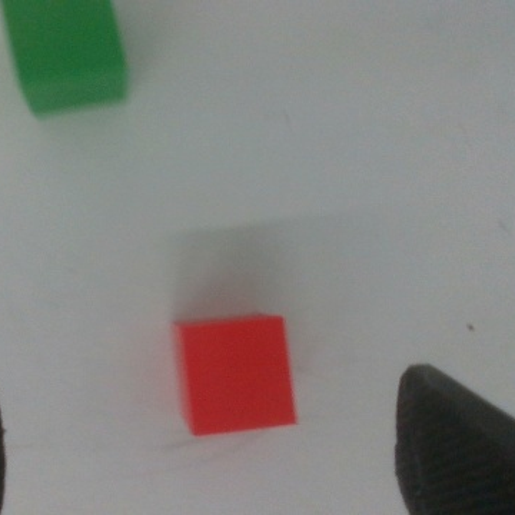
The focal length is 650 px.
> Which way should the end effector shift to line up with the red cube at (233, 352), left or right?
Should be right.
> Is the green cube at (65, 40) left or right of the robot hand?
Left, as far as I can tell.
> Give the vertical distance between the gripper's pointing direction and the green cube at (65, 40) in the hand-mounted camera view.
Jog 5.4 centimeters up.
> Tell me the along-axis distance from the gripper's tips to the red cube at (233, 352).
I'd say 13.0 centimeters.
